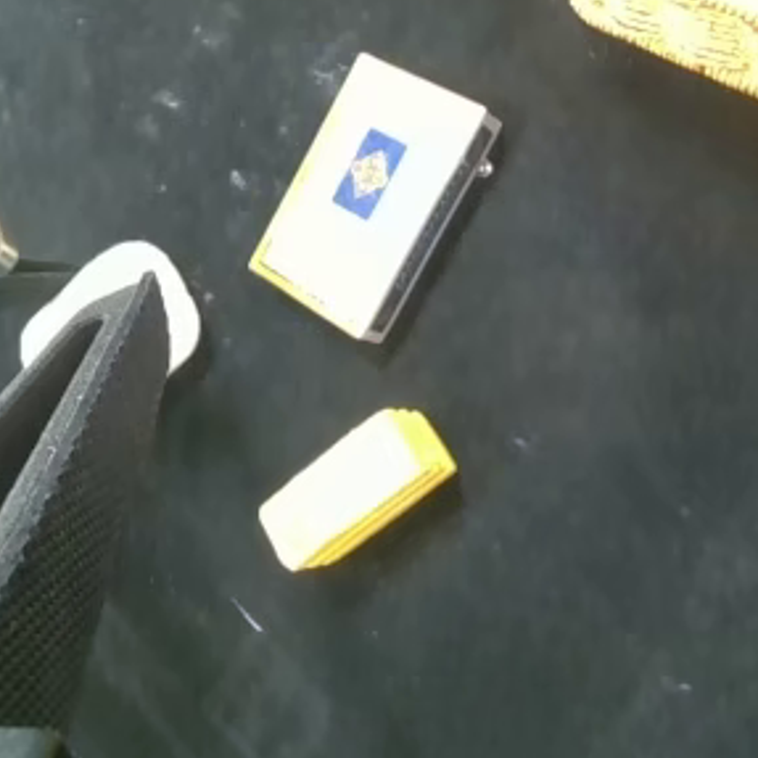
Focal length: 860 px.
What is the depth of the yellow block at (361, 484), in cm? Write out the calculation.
Physical span: about 7.2 cm
Edges: (275, 551), (434, 429)
Span in the image = sqrt((434 - 275)^2 + (551 - 429)^2) = 200 px
Distance = focal length * physical span / span in the image = 860 * 7.2 / 200 = 31.0 cm
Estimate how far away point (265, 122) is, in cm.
37.7
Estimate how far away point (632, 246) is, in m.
0.302
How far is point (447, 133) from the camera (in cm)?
32.1
